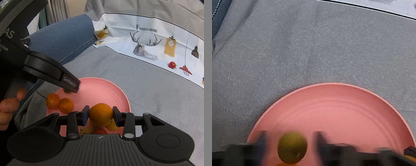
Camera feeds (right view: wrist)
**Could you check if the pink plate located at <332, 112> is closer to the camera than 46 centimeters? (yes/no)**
Yes.

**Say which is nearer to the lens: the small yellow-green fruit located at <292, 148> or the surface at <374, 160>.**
The surface at <374, 160>.

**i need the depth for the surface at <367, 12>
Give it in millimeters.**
Roughly 350 millimeters.

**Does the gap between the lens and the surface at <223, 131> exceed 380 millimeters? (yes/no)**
No.

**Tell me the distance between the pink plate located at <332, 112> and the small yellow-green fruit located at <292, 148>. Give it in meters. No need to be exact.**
Roughly 0.11 meters.

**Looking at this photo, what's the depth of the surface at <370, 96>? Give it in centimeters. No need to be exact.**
Roughly 23 centimeters.

